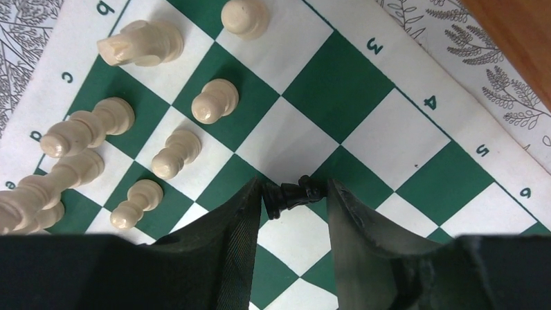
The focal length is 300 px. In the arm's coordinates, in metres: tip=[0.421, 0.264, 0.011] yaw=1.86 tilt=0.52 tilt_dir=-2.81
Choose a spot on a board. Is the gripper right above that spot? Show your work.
Board: at (353, 113)
Where the gripper would land: (294, 184)
Error right in the picture ≈ 0.027 m
Error up in the picture ≈ 0.035 m
Picture right, in the arm's axes = (cos(yaw), sin(yaw)) = (cos(1.86), sin(1.86)) = (-0.285, 0.958)
Picture up, in the arm's axes = (-sin(yaw), cos(yaw)) = (-0.958, -0.285)
Move = error right × picture right + error up × picture up = 0.027 × (-0.285, 0.958) + 0.035 × (-0.958, -0.285) = (-0.041, 0.016) m
Goal = tip + move = (0.421, 0.264) + (-0.041, 0.016) = (0.380, 0.280) m
Distance to move = √((-0.041)² + 0.016²) = 0.044 m
Lined up (within 0.02 m)? 0.044 ≥ 0.02, so no
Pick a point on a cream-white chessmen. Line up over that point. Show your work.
Cream-white chessmen: at (147, 45)
Where the gripper would land: (294, 184)
Error right in the picture ≈ -0.049 m
Error up in the picture ≈ 0.067 m
Picture right, in the arm's axes = (cos(yaw), sin(yaw)) = (cos(1.86), sin(1.86)) = (-0.285, 0.958)
Picture up, in the arm's axes = (-sin(yaw), cos(yaw)) = (-0.958, -0.285)
Move = error right × picture right + error up × picture up = -0.049 × (-0.285, 0.958) + 0.067 × (-0.958, -0.285) = (-0.050, -0.066) m
Goal = tip + move = (0.421, 0.264) + (-0.050, -0.066) = (0.371, 0.198) m
Distance to move = √((-0.050)² + (-0.066)²) = 0.083 m
Lined up before the move (within 0.02 m)? 0.083 ≥ 0.02, so no
